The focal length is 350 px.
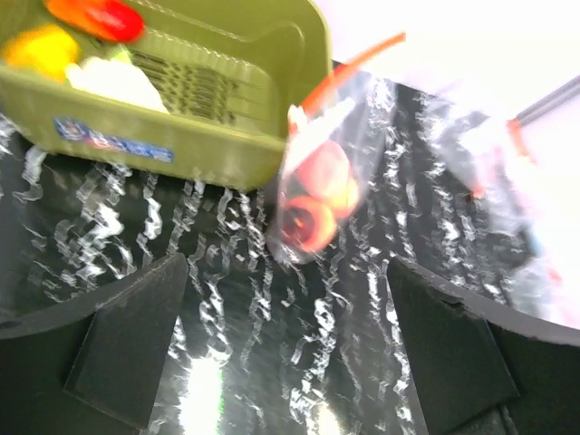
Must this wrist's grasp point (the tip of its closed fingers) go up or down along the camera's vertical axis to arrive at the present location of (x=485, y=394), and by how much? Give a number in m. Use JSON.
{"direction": "down", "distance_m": 0.019}

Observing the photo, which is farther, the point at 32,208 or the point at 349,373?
the point at 349,373

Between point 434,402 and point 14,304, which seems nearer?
point 434,402

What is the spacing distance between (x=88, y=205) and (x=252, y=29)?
35.1 centimetres

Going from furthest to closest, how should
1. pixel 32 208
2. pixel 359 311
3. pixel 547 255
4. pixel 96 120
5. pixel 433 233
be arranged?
pixel 547 255
pixel 433 233
pixel 359 311
pixel 32 208
pixel 96 120

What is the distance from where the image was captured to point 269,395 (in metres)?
0.44

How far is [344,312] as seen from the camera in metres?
0.53

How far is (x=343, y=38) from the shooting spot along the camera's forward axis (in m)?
0.69

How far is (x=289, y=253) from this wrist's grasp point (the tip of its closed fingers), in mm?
351

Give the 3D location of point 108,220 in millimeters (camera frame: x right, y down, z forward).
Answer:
(-226, 0, 433)

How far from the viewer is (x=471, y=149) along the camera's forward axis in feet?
2.57

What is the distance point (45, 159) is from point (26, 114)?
9.5cm

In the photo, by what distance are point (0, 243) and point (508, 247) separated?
87.0 centimetres

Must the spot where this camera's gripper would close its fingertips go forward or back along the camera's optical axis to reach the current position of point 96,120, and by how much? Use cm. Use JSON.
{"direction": "forward", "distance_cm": 20.0}

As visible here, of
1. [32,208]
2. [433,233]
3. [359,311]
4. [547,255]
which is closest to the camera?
[32,208]

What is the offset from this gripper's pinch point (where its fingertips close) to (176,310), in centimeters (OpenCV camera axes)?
(-4.3, 1.6, -1.0)

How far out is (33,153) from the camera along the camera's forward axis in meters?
0.42

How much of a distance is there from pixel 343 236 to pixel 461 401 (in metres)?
0.49

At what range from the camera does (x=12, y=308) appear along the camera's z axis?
363mm

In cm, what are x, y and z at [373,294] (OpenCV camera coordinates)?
(13.1, 11.8, 56.3)

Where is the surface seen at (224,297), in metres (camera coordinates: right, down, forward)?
(-0.087, 0.100, 0.461)

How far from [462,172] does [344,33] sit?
38.0 centimetres

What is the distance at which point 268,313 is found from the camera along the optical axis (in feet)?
1.57

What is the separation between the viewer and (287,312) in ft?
1.61

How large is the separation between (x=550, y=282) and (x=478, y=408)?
818mm

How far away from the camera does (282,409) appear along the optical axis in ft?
1.45

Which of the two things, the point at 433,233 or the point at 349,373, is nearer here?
the point at 349,373
